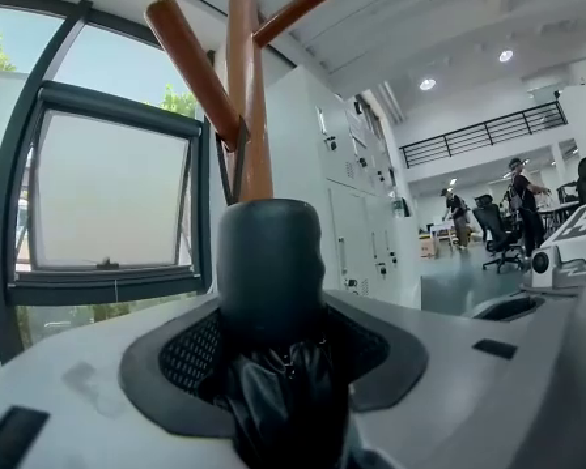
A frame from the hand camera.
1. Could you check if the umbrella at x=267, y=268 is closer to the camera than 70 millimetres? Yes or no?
no
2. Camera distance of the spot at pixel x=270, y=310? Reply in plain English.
The distance from the camera to the spot at pixel x=270, y=310 is 91 millimetres.
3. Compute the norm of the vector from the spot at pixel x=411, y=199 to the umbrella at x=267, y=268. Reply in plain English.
As the crow flies, the spot at pixel x=411, y=199 to the umbrella at x=267, y=268 is 7581 millimetres.
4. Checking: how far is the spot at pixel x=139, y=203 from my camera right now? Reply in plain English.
The picture puts the spot at pixel x=139, y=203 at a depth of 845 millimetres.
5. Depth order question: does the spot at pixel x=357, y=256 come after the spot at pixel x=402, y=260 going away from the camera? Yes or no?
no
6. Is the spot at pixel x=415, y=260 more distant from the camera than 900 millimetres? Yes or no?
yes
